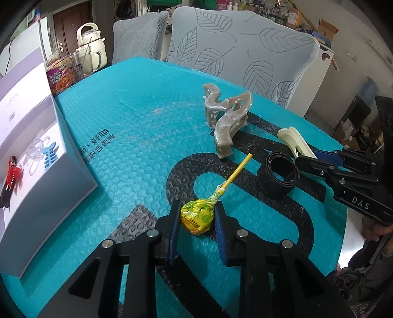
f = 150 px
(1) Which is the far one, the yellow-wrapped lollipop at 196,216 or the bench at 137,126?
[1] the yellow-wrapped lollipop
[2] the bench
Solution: 2
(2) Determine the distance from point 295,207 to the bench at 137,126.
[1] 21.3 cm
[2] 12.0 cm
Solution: 1
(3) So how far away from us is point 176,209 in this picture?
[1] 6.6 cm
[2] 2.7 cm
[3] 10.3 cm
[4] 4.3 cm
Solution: 3
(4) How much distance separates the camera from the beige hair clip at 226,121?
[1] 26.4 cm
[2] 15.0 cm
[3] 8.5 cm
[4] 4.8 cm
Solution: 2
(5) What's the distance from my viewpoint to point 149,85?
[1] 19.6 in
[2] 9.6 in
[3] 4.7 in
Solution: 2
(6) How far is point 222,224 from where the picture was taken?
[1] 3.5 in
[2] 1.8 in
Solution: 1
